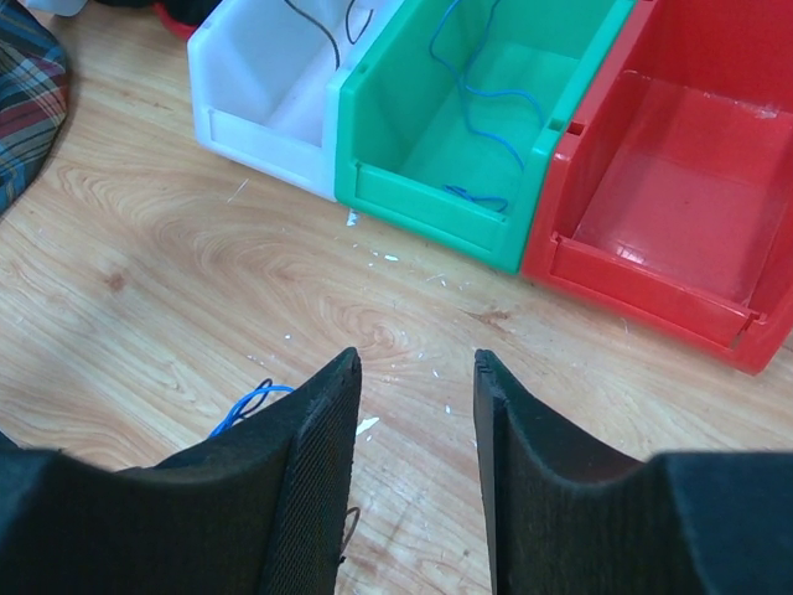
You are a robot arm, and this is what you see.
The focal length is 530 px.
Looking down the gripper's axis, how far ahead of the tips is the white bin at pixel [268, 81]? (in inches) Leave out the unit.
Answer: 11.1
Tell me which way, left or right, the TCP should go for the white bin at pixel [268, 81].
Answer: left
